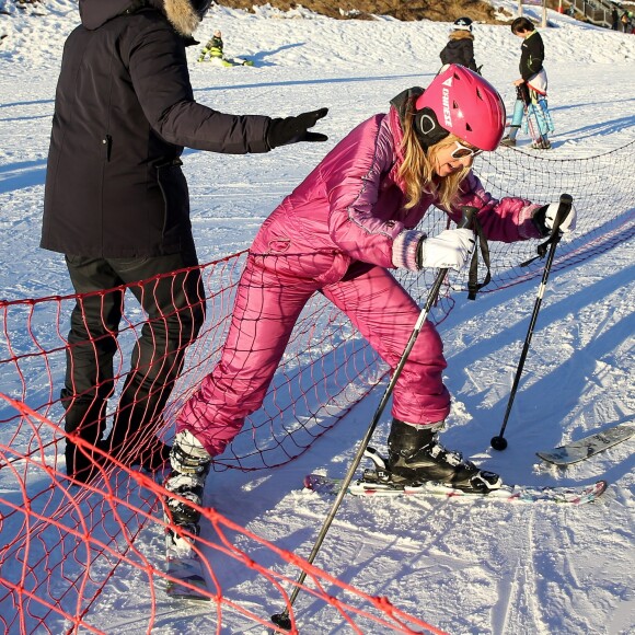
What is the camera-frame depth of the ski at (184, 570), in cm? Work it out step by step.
Edge pixels: (183, 539), (183, 599)
True size across the view ≈ 20.4 cm
Size in pixels = 599 − 539 = 60 px
Focal length ≈ 790 px
Distance = focal length × true size / size in pixels = 790 × 20.4 / 60 = 268.6 cm
